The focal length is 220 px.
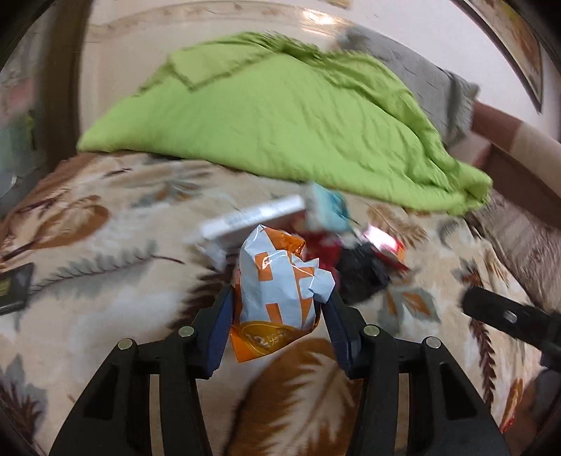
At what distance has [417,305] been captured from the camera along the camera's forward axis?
229mm

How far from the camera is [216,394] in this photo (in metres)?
0.121

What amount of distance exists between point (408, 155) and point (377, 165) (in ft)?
0.552

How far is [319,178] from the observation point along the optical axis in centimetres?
44.1

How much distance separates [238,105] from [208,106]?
0.224 feet

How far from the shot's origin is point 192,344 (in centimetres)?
7.1

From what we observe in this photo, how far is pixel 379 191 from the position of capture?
17.99 inches

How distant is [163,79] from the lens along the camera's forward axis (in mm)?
432

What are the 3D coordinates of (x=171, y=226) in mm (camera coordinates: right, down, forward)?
(-129, -8, 235)

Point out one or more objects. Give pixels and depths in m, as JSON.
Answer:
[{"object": "orange-and-white snack bag", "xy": [277, 288], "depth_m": 0.095}, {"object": "grey pillow", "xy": [421, 77], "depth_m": 0.543}, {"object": "floral blanket", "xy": [105, 281], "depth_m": 0.169}, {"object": "long white box", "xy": [252, 218], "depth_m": 0.208}, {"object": "red packet", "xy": [382, 242], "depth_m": 0.288}, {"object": "teal tissue pack", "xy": [326, 207], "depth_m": 0.223}]

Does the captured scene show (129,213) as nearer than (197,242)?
No

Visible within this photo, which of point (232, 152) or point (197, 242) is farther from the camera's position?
point (232, 152)

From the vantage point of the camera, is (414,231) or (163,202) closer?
(163,202)

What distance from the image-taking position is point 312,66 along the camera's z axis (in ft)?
1.928

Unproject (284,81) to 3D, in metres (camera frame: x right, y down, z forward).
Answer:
(0.013, -0.393, 0.457)

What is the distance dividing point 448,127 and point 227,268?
41.39 inches

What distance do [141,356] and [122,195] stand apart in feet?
1.045

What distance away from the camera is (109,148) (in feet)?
1.190
